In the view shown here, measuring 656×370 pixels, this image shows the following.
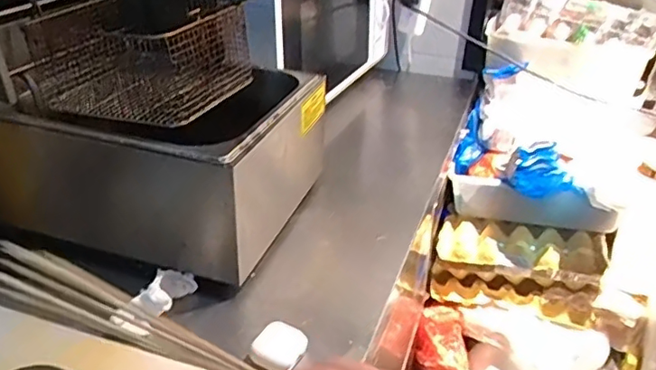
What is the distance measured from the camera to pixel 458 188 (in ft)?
3.392

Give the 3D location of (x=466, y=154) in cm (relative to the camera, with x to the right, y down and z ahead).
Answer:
(24.9, -5.6, 103.8)

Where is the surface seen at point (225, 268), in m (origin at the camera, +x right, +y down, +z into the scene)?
(-0.109, 0.087, 0.607)

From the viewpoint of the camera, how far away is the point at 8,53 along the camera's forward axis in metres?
0.679

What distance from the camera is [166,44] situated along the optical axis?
1.849ft

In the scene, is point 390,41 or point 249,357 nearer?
point 249,357

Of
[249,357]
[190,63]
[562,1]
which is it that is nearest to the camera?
[249,357]

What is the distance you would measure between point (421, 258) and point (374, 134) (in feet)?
0.853

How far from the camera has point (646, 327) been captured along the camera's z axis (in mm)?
945

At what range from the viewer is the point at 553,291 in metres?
0.979

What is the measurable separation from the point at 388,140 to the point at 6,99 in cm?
68.6

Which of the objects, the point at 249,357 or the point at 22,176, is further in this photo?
the point at 22,176

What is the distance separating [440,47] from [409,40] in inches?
2.52

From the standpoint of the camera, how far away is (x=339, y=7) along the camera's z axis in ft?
3.849

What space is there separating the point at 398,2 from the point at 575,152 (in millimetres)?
455

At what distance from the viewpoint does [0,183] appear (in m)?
0.695

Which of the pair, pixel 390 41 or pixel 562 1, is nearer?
pixel 562 1

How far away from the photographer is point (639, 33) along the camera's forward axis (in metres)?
0.901

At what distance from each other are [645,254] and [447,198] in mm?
326

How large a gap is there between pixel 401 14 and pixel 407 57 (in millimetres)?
88

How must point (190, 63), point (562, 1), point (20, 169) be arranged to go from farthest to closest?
point (562, 1) → point (20, 169) → point (190, 63)

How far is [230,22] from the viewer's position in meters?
0.665

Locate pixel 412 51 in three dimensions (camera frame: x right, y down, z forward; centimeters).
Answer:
(16.8, -26.7, 114.0)
